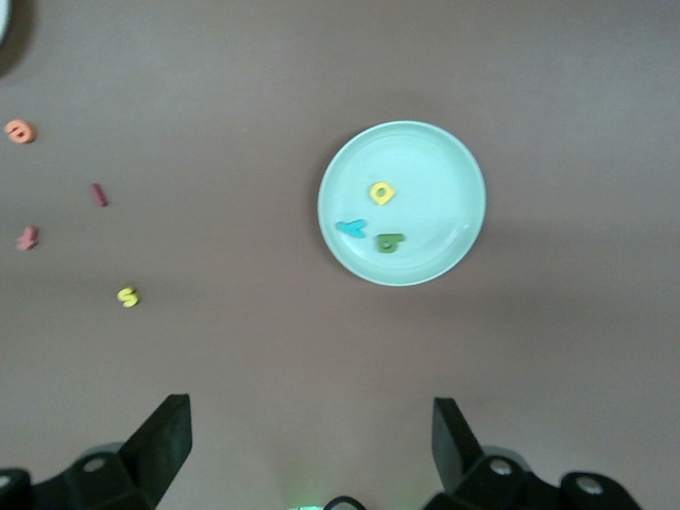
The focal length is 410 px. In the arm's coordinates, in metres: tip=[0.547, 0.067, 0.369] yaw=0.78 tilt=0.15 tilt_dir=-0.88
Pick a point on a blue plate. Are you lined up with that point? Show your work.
Blue plate: pixel (402, 196)
Spot straight below the gripper: (334, 230)
Gap right in the image ≈ 0.083 m
Gap up in the image ≈ 0.040 m
Image right, in the arm's axes = (cos(yaw), sin(yaw)) = (cos(0.78), sin(0.78)) = (0.711, 0.703)
Image up, in the arm's axes = (-sin(yaw), cos(yaw)) = (-0.703, 0.711)
Move = gap right × image right + gap up × image up = 0.083 × (0.711, 0.703) + 0.040 × (-0.703, 0.711) = (0.031, 0.087) m
Target = tip + move = (0.547, 0.067) + (0.031, 0.087) = (0.578, 0.154) m
Distance to move = √(0.031² + 0.087²) = 0.092 m
Lined up (within 0.02 m)? 0.092 ≥ 0.02, so no
